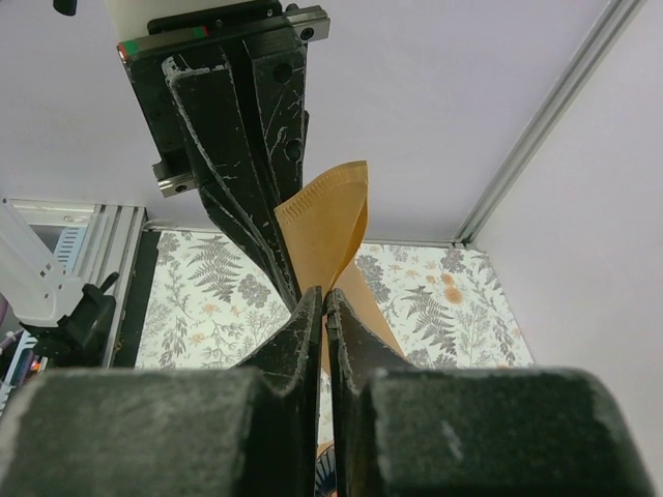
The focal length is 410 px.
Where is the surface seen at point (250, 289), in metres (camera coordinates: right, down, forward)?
(-0.145, 0.072, 0.740)

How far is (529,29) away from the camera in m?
0.627

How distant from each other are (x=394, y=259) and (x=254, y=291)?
0.307 meters

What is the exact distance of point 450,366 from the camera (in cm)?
72.5

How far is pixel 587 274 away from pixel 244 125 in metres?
0.688

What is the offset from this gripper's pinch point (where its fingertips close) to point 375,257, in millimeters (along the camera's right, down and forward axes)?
(98, -2, 706)

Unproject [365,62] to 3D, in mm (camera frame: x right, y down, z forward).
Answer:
(56, -295, 636)

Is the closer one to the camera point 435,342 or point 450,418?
point 450,418

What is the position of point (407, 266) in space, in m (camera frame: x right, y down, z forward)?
(0.165, 0.035, 0.860)

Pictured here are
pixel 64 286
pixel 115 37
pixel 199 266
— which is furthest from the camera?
pixel 199 266

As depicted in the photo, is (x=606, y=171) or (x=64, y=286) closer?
(x=64, y=286)

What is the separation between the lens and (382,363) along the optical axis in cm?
8.1

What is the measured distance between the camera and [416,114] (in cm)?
71.9

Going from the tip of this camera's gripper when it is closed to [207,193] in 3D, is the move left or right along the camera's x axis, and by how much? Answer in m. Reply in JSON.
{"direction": "left", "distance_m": 0.059}

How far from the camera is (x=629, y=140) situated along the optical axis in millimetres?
600

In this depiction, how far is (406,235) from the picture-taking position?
0.975 metres

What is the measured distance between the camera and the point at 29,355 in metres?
0.585

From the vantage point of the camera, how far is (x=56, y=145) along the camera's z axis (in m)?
0.677

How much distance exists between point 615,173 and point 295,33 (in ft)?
2.151

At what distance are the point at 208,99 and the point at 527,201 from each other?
2.602ft

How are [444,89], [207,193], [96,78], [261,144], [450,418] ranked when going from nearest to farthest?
[450,418], [261,144], [207,193], [96,78], [444,89]

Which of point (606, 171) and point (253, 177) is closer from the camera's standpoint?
point (253, 177)

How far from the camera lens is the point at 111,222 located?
2.508ft

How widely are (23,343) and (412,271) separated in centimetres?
68.4

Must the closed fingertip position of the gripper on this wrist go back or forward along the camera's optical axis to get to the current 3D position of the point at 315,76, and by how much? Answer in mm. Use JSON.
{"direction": "forward", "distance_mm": 492}

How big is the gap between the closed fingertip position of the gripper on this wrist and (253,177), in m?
0.061

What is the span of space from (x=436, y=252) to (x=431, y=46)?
43.4 centimetres
